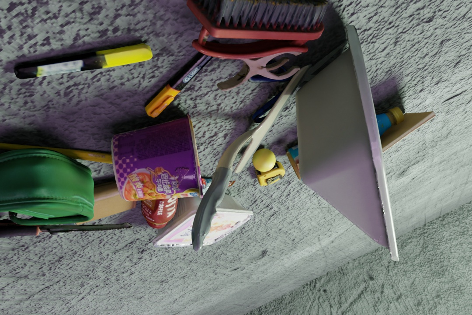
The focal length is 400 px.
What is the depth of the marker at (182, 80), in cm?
45.8
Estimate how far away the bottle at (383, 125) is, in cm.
73.1
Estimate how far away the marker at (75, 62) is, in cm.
38.3
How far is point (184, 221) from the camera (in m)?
0.746
